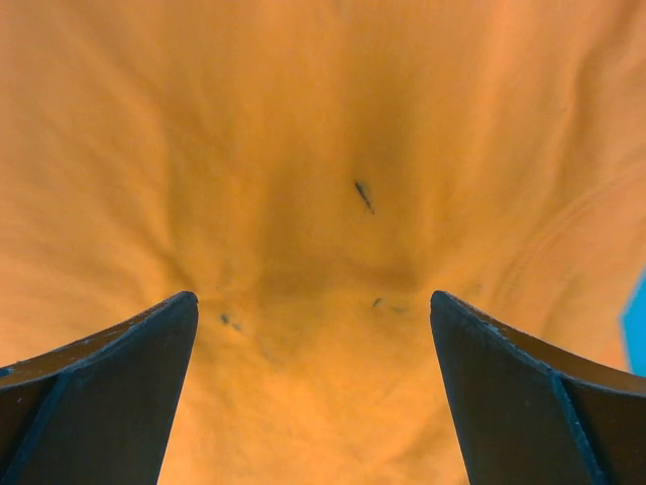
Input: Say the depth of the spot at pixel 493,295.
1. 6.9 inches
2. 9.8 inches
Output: 1
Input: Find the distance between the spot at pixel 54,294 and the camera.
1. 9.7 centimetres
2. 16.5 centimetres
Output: 2
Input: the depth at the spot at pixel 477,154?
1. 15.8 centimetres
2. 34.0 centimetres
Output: 1
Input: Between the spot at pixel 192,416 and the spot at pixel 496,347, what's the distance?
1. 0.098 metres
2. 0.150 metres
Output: 2
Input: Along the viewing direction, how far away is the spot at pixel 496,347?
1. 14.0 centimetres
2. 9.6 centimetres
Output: 2
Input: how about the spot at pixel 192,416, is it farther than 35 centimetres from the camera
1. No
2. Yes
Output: 1
